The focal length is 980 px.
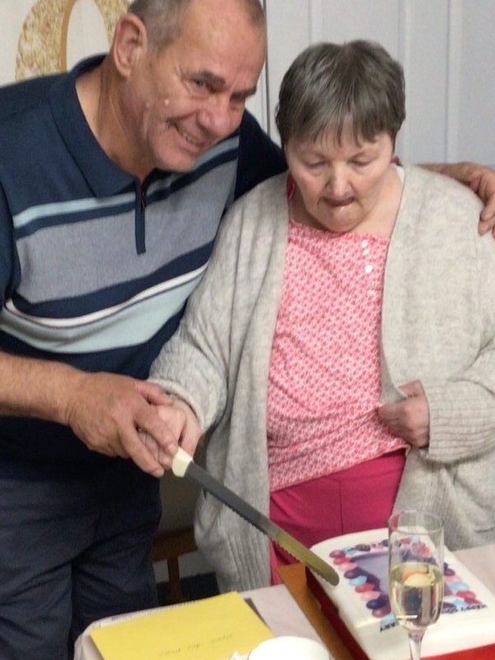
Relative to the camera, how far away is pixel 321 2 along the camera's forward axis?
8.75 ft

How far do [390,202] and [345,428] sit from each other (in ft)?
1.24

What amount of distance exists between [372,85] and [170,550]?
1265 millimetres

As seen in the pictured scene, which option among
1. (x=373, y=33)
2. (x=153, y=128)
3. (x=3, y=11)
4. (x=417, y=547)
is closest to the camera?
(x=417, y=547)

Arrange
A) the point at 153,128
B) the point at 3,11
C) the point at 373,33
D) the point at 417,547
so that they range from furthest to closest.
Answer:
the point at 373,33 → the point at 3,11 → the point at 153,128 → the point at 417,547

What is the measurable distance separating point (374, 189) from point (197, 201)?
0.95ft

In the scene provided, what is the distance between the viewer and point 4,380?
4.63ft

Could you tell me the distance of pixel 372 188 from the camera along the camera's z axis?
1.53 metres

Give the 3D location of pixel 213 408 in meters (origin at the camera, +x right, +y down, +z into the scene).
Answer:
(-0.05, 0.13, 1.57)

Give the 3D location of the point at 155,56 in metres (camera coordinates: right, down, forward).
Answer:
(-0.13, -0.39, 1.38)

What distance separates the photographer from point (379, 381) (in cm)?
156

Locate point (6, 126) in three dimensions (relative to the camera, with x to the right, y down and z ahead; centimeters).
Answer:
(-35, -30, 143)

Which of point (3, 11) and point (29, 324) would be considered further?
point (3, 11)

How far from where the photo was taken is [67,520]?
1.67 metres

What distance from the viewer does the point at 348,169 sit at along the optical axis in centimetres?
149

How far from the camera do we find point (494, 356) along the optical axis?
1558 mm

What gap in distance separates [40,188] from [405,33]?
5.38ft

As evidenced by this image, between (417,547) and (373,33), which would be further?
(373,33)

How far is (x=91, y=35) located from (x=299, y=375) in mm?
1226

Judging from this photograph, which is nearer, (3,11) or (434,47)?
(3,11)

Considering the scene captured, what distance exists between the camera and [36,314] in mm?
1489

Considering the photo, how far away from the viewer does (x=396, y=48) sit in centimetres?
276

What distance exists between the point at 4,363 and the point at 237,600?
1.59 feet
